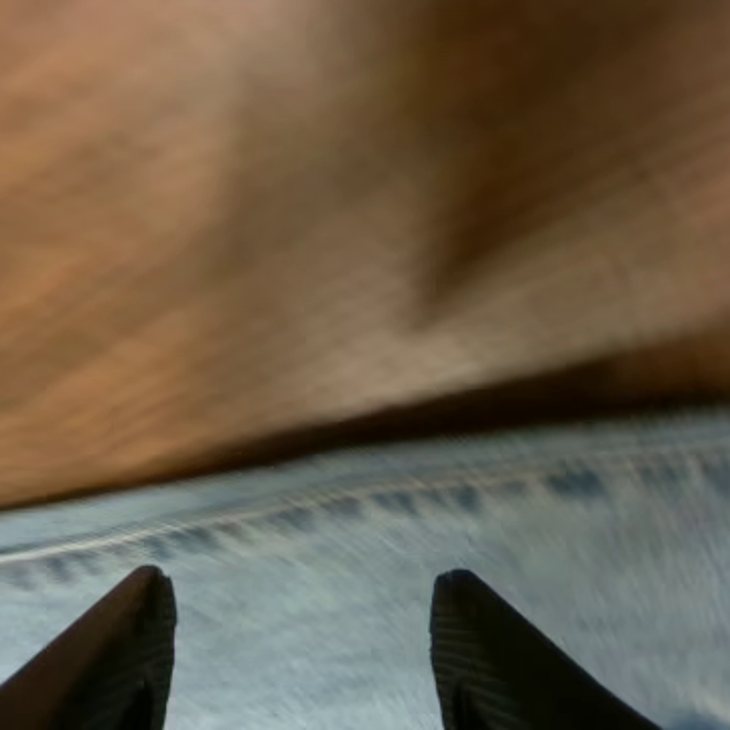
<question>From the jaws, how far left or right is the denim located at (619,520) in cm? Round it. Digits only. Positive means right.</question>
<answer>+7</answer>
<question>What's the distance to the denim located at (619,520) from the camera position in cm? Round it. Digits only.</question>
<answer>13</answer>
